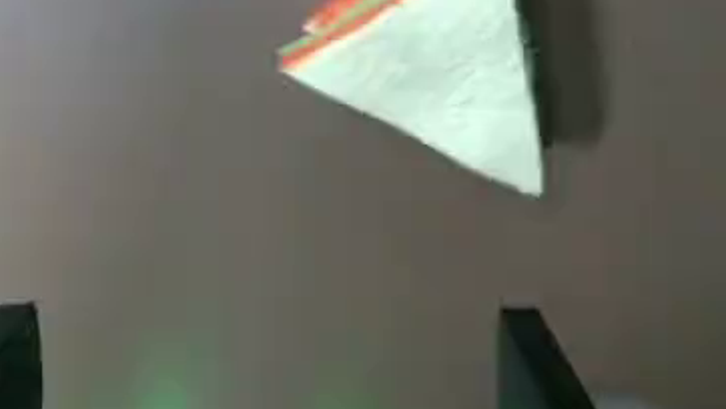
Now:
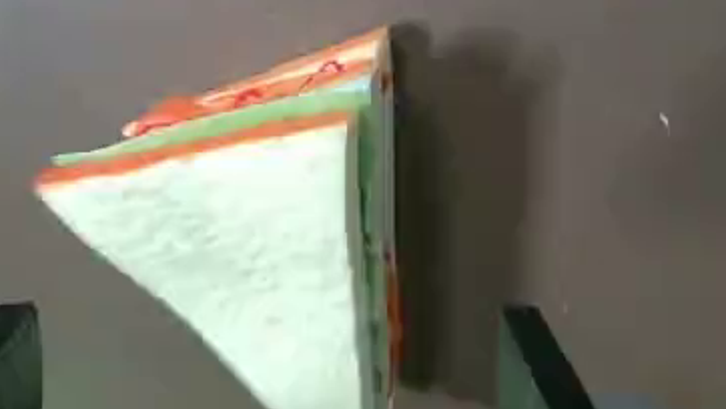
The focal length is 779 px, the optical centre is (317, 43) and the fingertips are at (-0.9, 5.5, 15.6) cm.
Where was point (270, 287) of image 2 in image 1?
[465, 76]
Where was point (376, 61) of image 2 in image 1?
out of view
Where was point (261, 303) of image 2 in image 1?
[459, 90]
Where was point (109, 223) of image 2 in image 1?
[345, 73]
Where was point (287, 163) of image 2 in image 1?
out of view
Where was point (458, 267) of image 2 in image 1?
[558, 42]
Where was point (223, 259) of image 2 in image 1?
[431, 68]
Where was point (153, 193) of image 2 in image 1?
[376, 38]
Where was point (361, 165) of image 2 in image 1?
out of view
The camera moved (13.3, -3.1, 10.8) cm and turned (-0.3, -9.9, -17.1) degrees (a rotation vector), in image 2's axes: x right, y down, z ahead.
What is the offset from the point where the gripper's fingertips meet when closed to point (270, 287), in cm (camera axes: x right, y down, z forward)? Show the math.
In image 1: (465, 76)
Lens distortion: small
Without the rotation = (465, 76) rotated by (0.3, 9.9, 17.1) degrees = (592, 138)
Shift in x = 592 - 270 = 322 px
Pixels from centre = 592 - 317 = 275 px
Depth = (focal length * move right - pixels from centre * move ahead) / shift = (779 * 13.3 - 275 * 10.8) / 322 = (10360.7 - 2970) / 322 = 7390.7 / 322 = 23.0 cm
Right of the camera = (x - centre x) * depth / focal length = (270 - 317) * 23.0 / 779 = -1.4 cm
Down from the camera = (y - centre y) * depth / focal length = (287 - 43) * 23.0 / 779 = 7.2 cm
Offset = (right, down, depth) - fingertips = (-1.4, 7.2, 23.0) - (-0.9, 5.5, 15.6) = (-0.5, 1.7, 7.4) cm
Between the fingers? no
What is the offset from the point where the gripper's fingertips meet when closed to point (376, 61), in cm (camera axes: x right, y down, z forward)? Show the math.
In image 1: out of view, so can't triangulate
Estimated depth ≈ 21.6 cm
Right of the camera = (x - centre x) * depth / focal length = (376 - 317) * 21.6 / 779 = 1.6 cm
Down from the camera = (y - centre y) * depth / focal length = (61 - 43) * 21.6 / 779 = 0.5 cm
Offset = (right, down, depth) - fingertips = (1.6, 0.5, 21.6) - (-0.9, 5.5, 15.6) = (2.5, -5.0, 6.0) cm
Between the fingers? no
